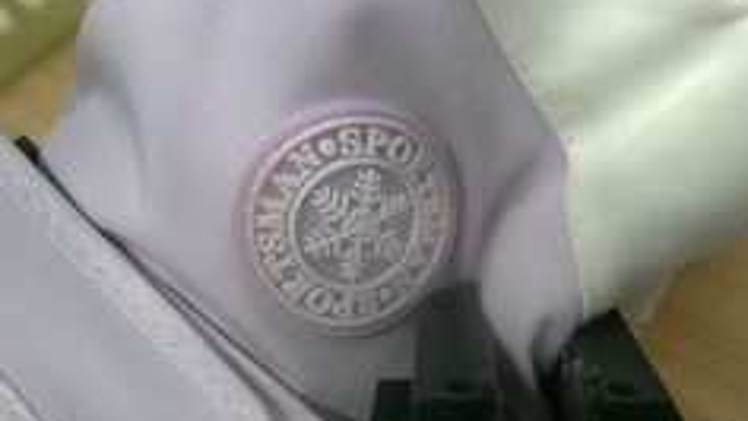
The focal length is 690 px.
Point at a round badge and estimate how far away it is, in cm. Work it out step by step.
Position in the image: (353, 216)
Edge pixels: (277, 291), (427, 141)
Size in the image = √((427 - 277)² + (291 - 141)²) = 212 px
Actual size ≈ 2.6 cm
Depth = focal length × actual size / size in the image = 690 × 2.6 / 212 = 8.5 cm
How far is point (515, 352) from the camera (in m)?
0.094
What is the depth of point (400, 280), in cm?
9.0
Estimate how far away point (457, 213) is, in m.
0.090
